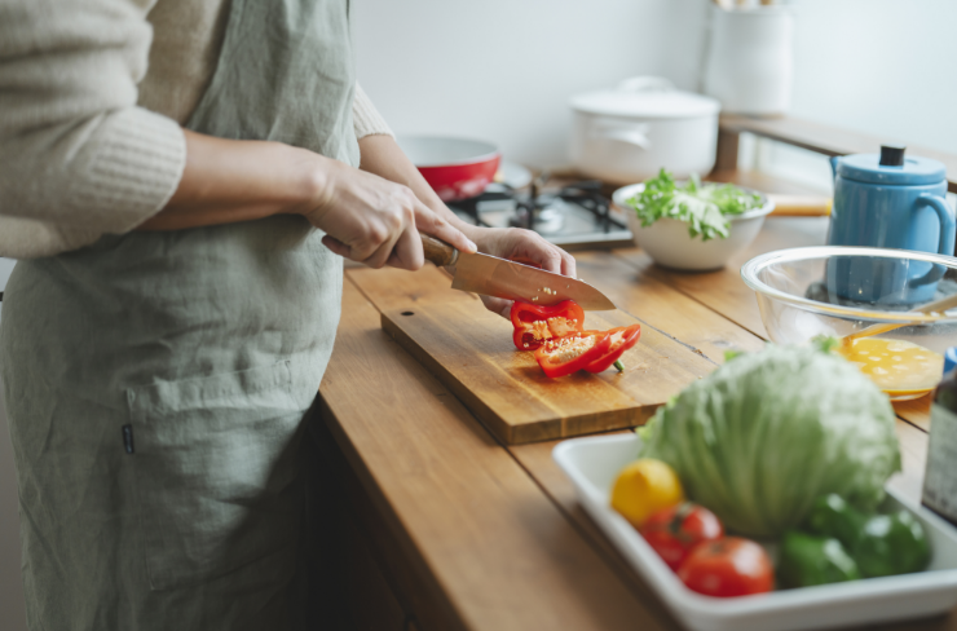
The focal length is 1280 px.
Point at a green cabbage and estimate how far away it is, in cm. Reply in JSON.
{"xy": [777, 437], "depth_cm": 97.7}
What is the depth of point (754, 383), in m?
1.001
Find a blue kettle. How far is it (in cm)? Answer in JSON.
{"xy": [889, 223], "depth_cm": 143.5}
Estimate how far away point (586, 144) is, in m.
1.990
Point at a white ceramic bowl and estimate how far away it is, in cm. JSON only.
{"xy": [682, 243], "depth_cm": 160.1}
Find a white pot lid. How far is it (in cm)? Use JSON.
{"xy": [645, 101], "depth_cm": 197.4}
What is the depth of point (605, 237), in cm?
173.9
